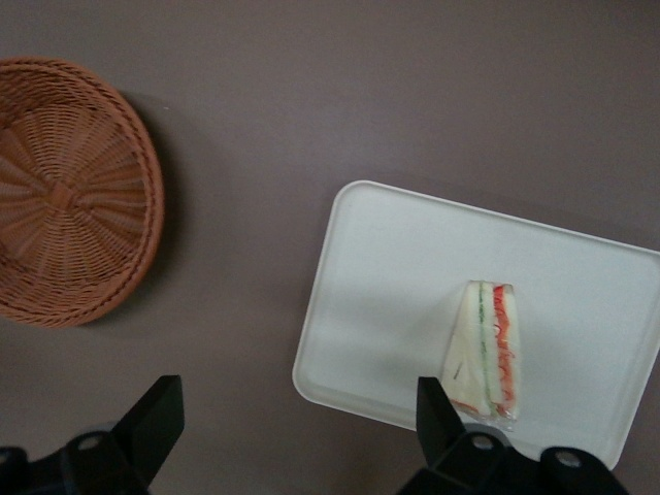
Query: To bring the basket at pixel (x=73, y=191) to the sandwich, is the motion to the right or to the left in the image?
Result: Right
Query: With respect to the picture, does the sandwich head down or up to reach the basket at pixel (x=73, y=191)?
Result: Up
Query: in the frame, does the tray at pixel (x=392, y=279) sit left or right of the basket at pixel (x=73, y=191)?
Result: Right
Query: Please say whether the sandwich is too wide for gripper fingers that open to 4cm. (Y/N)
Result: Y
